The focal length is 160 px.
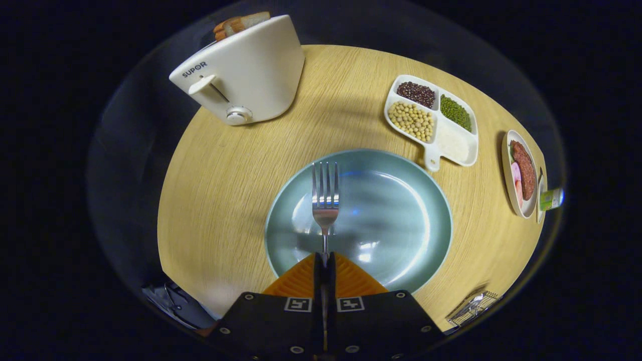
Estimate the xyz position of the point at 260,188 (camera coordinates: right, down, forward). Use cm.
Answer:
(-8.3, 0.3, 20.0)

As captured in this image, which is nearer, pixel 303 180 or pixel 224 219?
pixel 303 180

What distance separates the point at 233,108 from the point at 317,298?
0.757 ft

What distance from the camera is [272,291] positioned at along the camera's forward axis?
75mm

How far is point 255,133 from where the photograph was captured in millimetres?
217

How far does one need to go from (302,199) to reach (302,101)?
17.4 centimetres

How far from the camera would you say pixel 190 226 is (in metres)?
0.20

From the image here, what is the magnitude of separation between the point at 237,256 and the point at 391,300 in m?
0.21

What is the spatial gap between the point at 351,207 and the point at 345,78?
246 mm

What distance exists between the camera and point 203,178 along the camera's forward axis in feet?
0.70

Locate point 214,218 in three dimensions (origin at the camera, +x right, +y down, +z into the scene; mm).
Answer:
(-164, 54, 200)

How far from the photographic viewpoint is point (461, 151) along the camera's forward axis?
0.561 ft

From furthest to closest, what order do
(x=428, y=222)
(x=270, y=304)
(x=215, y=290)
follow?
(x=215, y=290)
(x=428, y=222)
(x=270, y=304)

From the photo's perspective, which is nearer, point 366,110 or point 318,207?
point 318,207

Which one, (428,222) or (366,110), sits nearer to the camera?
(428,222)

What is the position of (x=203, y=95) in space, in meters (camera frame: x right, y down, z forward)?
(-0.133, -0.115, 0.113)

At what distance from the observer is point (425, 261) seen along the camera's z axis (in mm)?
152

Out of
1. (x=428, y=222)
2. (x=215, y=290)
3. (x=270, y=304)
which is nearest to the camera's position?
(x=270, y=304)

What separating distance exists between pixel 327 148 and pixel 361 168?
0.182 feet

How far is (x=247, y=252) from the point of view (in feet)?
0.62

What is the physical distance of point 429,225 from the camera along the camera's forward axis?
0.16 m

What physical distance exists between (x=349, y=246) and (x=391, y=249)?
0.05 m

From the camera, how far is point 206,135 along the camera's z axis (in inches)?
9.08
